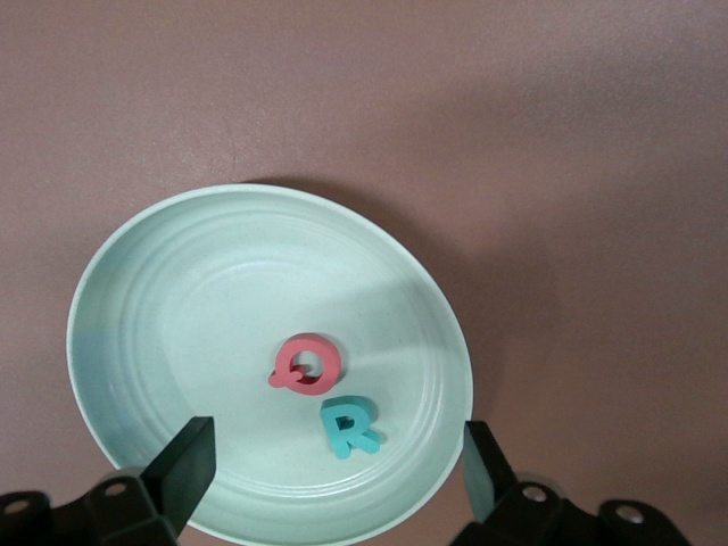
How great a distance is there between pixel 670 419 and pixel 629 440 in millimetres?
23

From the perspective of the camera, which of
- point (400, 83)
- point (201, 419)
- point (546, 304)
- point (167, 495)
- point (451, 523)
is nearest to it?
point (167, 495)

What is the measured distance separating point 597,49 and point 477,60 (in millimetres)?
49

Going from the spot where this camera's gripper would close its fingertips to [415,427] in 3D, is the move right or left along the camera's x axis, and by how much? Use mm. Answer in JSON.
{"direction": "right", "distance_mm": 36}

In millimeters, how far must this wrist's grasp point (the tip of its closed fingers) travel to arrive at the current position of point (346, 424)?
73

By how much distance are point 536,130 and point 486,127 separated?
0.02 metres

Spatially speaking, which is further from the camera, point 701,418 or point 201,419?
point 701,418

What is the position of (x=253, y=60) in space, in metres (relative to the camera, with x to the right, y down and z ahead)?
(-0.051, -0.096, 0.195)

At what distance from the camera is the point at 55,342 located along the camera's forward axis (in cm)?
24.9

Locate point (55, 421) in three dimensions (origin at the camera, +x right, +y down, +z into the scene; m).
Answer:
(-0.190, 0.087, 0.265)

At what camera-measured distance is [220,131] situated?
8.08 inches

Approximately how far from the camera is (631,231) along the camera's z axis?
0.20 m

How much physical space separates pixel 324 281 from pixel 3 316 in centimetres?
18.7

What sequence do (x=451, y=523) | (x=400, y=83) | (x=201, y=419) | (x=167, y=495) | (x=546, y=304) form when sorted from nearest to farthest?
(x=167, y=495) < (x=201, y=419) < (x=400, y=83) < (x=546, y=304) < (x=451, y=523)

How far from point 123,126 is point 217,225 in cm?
6.5

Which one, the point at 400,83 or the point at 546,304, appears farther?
the point at 546,304

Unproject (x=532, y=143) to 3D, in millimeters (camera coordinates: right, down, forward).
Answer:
(73, -59, 194)

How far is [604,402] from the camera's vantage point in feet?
0.75

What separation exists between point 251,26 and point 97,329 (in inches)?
6.49

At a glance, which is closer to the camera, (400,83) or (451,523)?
(400,83)

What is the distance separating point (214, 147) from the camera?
0.681 feet

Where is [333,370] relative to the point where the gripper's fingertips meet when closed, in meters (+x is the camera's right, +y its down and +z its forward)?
(-0.007, -0.016, 0.058)

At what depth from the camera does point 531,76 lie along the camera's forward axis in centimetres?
18.6

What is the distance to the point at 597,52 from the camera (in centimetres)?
18.2

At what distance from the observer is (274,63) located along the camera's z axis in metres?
0.19

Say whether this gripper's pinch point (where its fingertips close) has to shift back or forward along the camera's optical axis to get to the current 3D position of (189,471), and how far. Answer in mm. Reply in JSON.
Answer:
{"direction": "back", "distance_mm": 33}

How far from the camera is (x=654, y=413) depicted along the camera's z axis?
0.23 meters
